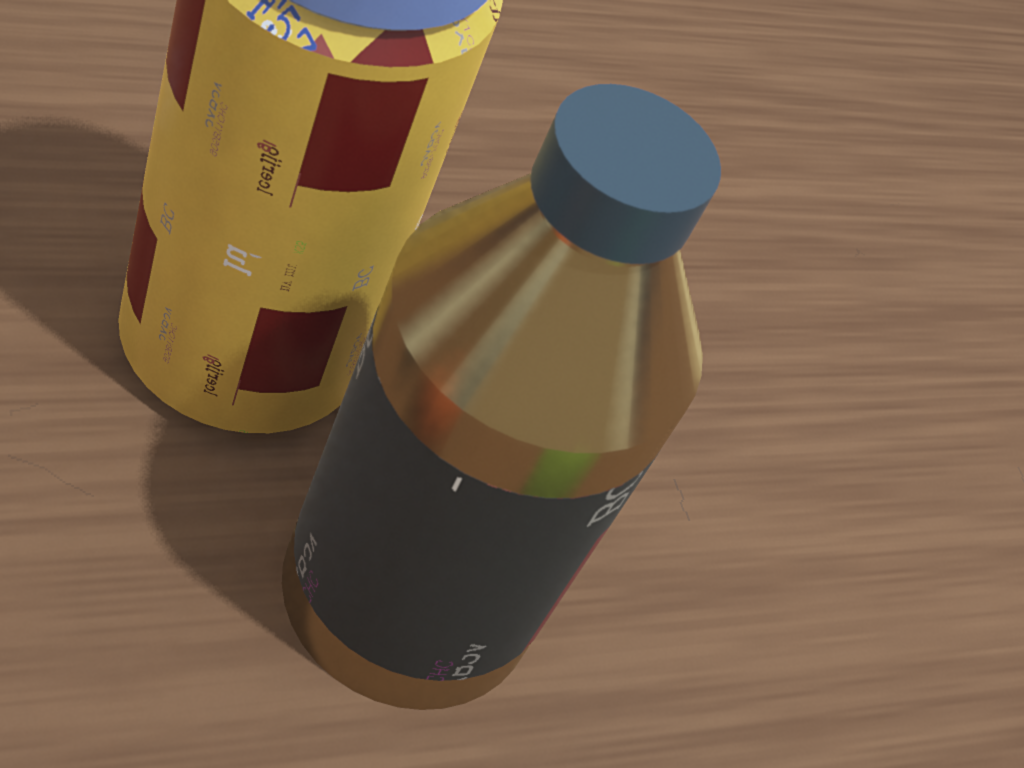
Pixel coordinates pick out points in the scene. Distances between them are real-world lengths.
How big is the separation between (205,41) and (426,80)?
0.043 m

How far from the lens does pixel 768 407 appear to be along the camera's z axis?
44.8 centimetres

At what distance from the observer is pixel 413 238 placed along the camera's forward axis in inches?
11.57

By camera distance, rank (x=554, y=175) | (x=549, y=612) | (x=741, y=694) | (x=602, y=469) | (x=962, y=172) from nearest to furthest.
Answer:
(x=554, y=175) < (x=602, y=469) < (x=549, y=612) < (x=741, y=694) < (x=962, y=172)

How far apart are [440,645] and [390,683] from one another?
0.022 metres

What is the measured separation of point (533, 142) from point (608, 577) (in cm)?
15.7

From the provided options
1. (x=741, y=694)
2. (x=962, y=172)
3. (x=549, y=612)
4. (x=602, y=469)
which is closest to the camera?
(x=602, y=469)

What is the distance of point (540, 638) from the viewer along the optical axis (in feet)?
1.237

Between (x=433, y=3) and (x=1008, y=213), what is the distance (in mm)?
318

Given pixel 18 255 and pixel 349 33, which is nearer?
pixel 349 33

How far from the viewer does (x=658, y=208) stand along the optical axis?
253mm

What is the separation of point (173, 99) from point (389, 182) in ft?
0.156

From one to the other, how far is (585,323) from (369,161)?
6.9 centimetres

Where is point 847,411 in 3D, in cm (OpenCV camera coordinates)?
(9.9, 0.8, 45.7)

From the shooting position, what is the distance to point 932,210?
20.84 inches

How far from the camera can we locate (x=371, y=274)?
1.136ft

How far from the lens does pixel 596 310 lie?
0.268 meters

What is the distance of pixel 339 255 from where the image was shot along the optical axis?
0.333 metres

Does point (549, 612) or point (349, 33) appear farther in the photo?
point (549, 612)

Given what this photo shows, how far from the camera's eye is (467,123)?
1.583 feet

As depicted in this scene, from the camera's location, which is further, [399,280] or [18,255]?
[18,255]

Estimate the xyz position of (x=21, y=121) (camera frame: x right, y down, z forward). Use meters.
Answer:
(-0.135, -0.072, 0.426)

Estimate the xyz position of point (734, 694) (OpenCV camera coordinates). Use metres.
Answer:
(0.055, 0.077, 0.385)
